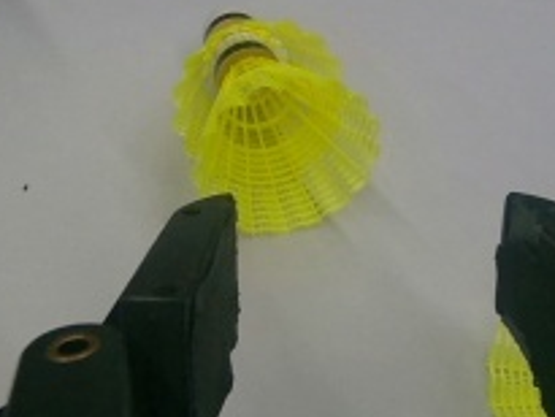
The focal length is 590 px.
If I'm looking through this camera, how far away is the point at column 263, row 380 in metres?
0.183 m.
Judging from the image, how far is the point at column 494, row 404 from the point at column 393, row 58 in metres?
0.174 m.
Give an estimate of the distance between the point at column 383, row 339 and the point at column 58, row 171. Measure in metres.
0.132 m.
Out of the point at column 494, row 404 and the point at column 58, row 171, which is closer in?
The point at column 494, row 404.
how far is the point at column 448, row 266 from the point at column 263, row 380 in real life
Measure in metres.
0.083 m.
